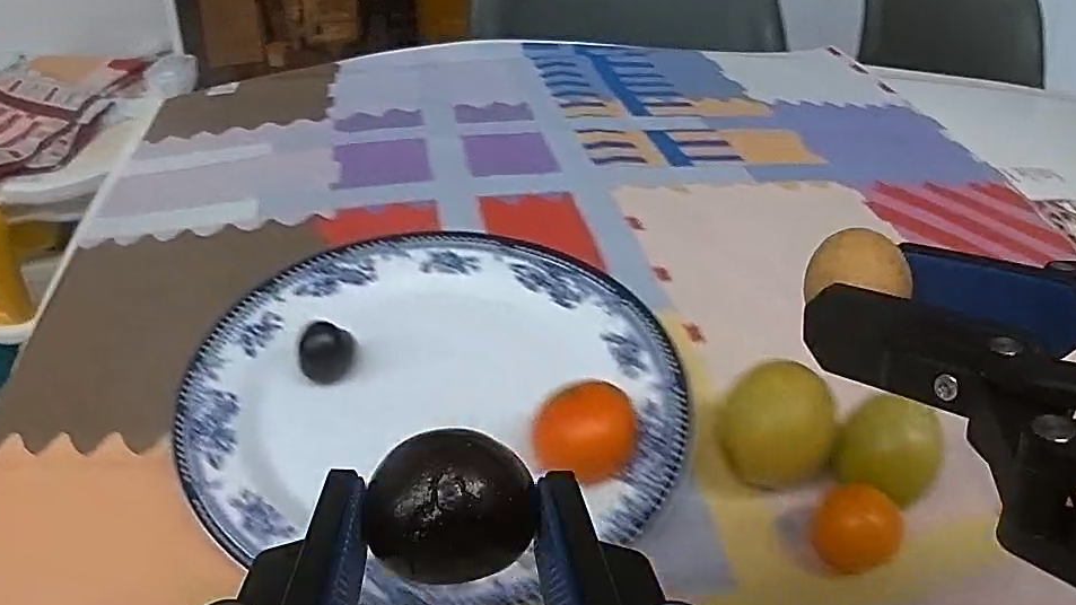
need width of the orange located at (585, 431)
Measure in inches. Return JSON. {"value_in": 1.5}
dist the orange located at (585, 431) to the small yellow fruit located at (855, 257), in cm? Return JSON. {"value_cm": 13.0}
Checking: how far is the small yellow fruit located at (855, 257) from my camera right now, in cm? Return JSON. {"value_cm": 13.0}
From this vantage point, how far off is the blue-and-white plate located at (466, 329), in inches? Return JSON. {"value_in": 13.0}
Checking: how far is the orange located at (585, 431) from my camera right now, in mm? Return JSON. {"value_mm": 242}
